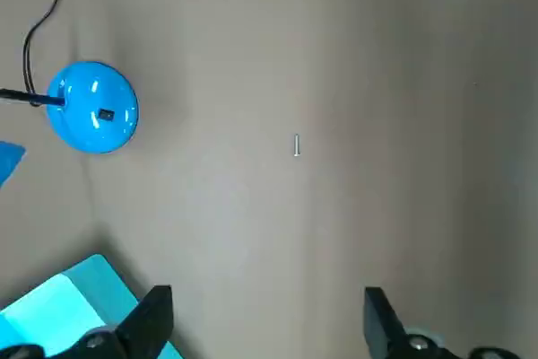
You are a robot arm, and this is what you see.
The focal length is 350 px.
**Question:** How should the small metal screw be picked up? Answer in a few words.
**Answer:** Pinch it gently across its sides

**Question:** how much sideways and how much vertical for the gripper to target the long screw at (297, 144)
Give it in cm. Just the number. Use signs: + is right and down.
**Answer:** [+1.5, -5.6]

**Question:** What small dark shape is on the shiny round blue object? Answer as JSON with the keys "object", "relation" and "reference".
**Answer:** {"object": "small black rectangle", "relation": "on", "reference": "shiny round blue object"}

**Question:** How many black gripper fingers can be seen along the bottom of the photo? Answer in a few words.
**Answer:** Two gripper fingers

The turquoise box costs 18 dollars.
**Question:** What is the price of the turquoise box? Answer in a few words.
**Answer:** 18 dollars

